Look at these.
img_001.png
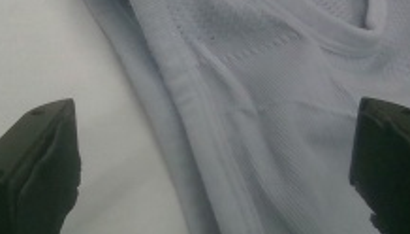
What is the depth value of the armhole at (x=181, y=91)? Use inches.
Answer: The armhole at (x=181, y=91) sits about 6.1 inches away.
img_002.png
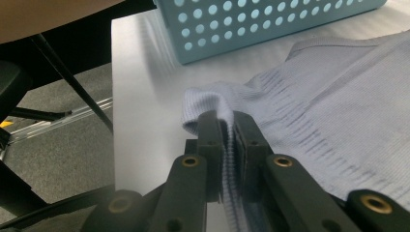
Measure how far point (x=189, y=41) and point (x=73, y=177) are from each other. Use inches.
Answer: It's about 42.8 inches.
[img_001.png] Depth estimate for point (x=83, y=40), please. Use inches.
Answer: That's 6.6 inches.
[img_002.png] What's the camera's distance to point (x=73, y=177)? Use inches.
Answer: Around 40.2 inches.
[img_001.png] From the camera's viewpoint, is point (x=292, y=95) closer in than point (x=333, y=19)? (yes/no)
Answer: yes
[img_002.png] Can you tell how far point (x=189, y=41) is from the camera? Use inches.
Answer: Looks like 8.6 inches.
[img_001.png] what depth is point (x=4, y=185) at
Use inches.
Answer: That's 2.5 inches.
